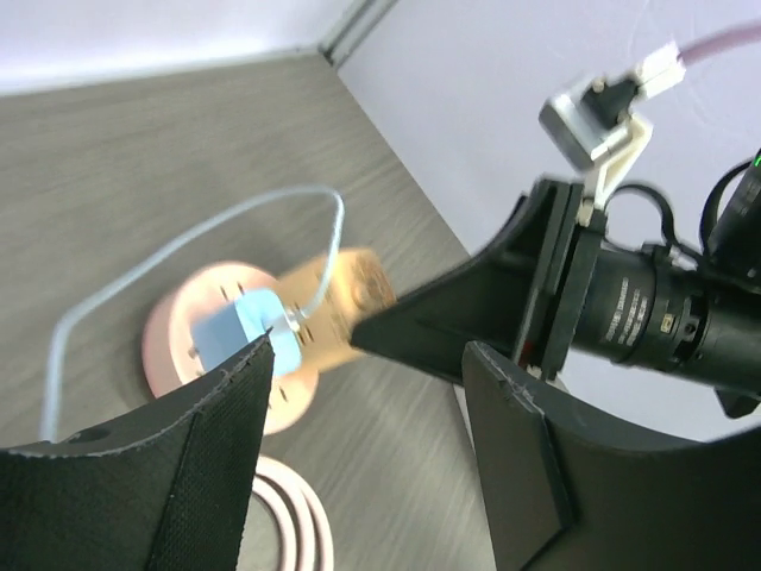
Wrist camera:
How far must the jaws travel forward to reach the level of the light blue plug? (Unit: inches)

1.8 inches

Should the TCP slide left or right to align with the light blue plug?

left

